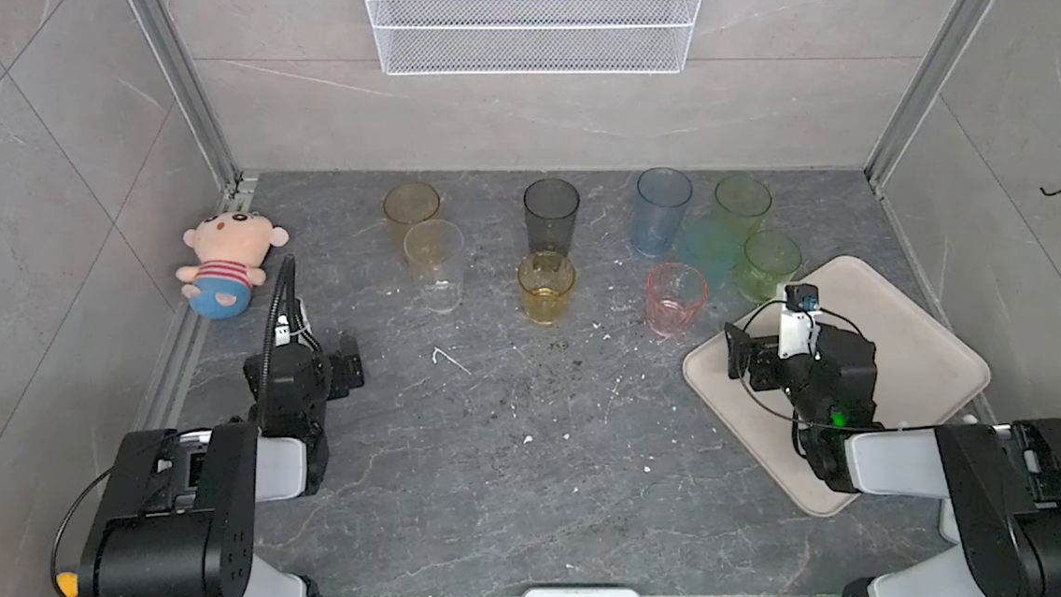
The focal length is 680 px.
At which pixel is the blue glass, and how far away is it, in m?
(663, 193), 1.023 m
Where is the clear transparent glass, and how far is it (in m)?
(432, 247), 1.028 m
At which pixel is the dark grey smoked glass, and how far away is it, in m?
(550, 205), 1.002 m
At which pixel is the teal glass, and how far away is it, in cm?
(712, 244), 104.8 cm
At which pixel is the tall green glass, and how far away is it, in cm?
(746, 206), 100.3 cm
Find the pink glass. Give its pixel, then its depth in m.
(673, 295), 1.061 m
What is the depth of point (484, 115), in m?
1.176
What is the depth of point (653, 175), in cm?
104.5
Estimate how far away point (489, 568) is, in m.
0.817
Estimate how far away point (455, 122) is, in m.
1.189
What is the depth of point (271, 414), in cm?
72.8
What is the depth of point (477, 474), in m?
0.888
